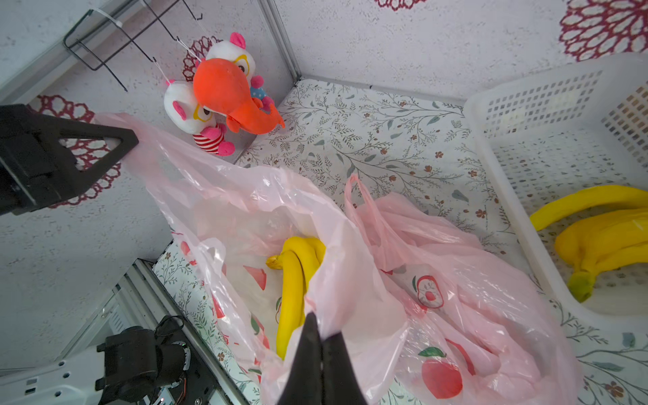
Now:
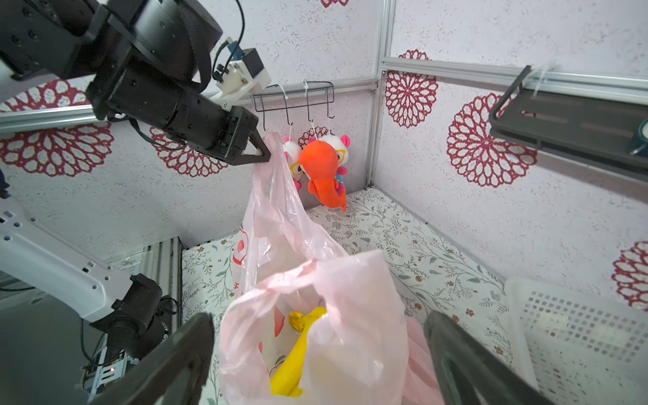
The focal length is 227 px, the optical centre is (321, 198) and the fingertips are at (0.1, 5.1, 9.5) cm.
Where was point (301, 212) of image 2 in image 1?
[227, 168]
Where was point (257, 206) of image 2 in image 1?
[170, 198]
